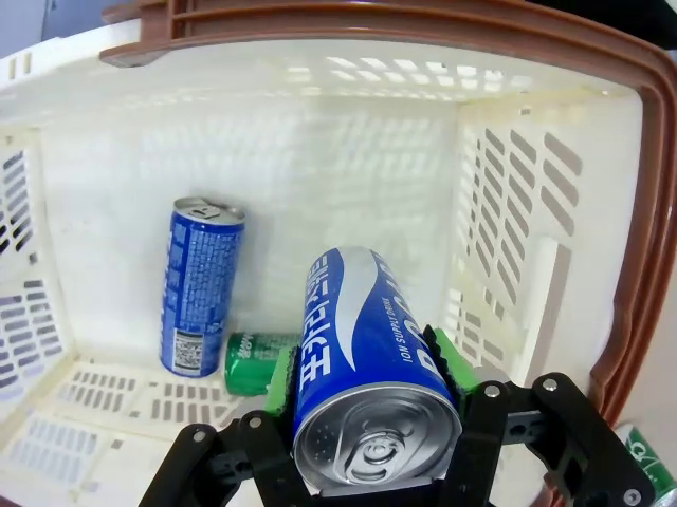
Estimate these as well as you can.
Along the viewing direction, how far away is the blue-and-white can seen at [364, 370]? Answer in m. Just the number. 0.101
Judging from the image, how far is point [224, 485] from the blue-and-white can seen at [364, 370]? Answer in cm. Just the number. 5.4
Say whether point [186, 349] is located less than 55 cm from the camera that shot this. yes
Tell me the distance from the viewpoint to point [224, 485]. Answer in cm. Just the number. 9.5
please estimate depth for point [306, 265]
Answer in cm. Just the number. 29.7
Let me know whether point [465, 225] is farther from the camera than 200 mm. yes
